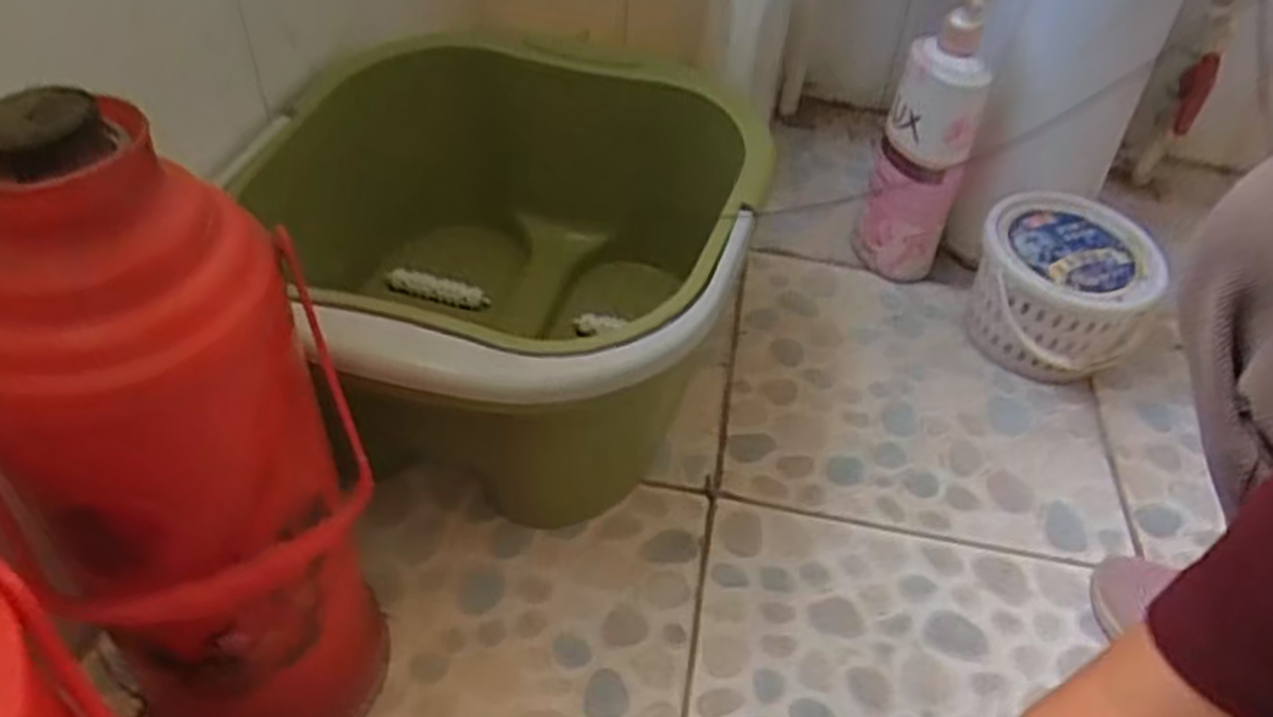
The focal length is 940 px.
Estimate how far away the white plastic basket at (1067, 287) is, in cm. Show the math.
Opposite edges: (972, 287), (1168, 287)
Real span: about 16.6 cm
Apparent span = 1168 - 972 = 196 px
Depth = focal length * real span / apparent span = 940 * 16.6 / 196 = 79.6 cm
